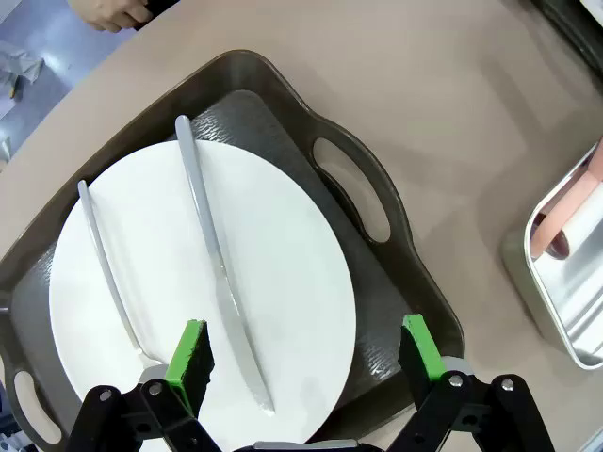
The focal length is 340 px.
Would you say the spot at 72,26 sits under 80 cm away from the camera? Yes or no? no
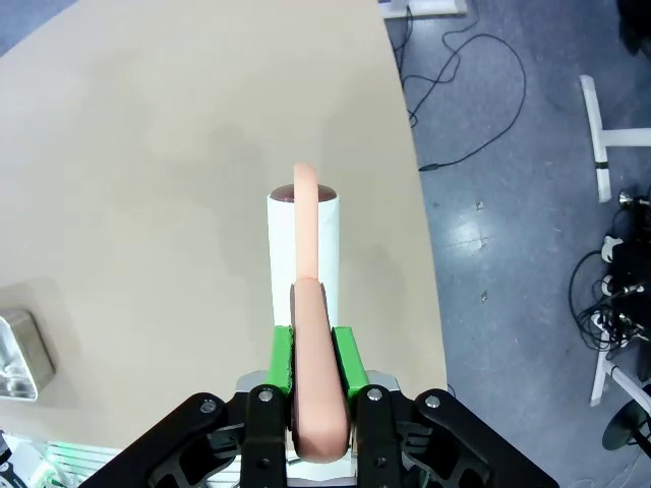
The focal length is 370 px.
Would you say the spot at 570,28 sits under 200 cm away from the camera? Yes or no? yes
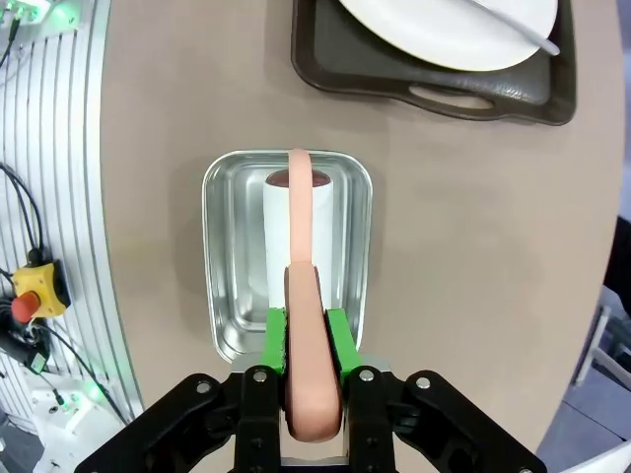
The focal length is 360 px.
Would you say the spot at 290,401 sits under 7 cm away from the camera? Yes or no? no
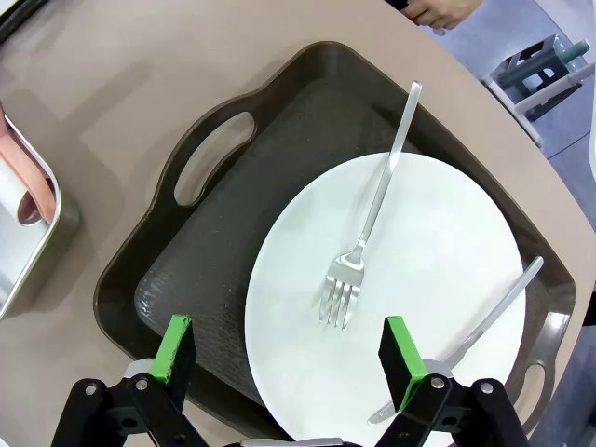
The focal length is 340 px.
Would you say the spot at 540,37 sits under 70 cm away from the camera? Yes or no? no
